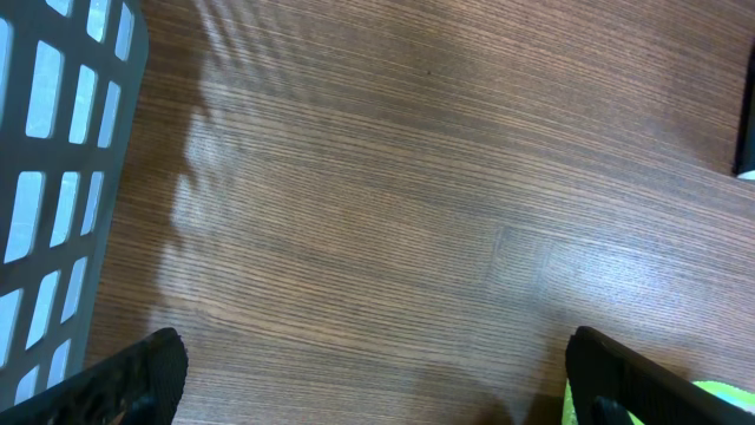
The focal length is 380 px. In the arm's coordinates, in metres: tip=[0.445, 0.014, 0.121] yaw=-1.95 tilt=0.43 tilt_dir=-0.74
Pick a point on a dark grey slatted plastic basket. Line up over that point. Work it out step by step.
Dark grey slatted plastic basket: pixel (74, 46)
Going straight down, the gripper lands at: (340, 258)
Gap right in the image ≈ -0.099 m
Gap up in the image ≈ 0.089 m
Image right, in the arm's axes = (cos(yaw), sin(yaw)) = (cos(-1.95), sin(-1.95)) = (-0.370, -0.929)
Image up, in the arm's axes = (-sin(yaw), cos(yaw)) = (0.929, -0.370)
Move = gap right × image right + gap up × image up = -0.099 × (-0.370, -0.929) + 0.089 × (0.929, -0.370) = (0.119, 0.059) m
Goal = tip + move = (0.445, 0.014) + (0.119, 0.059) = (0.564, 0.073) m
Length of the move = √(0.119² + 0.059²) = 0.133 m
Lined up already (within 0.02 m)? 0.133 ≥ 0.02, so no
